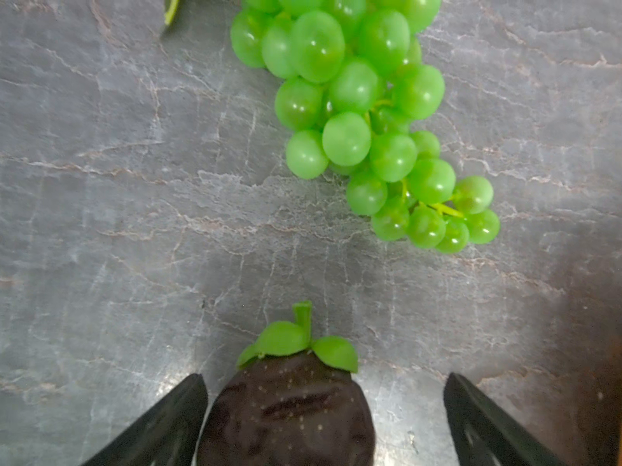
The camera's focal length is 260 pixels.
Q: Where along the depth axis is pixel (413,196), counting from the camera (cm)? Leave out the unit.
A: 11.8
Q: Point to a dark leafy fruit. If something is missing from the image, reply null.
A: (286,412)
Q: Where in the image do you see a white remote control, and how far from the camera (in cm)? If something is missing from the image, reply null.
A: null
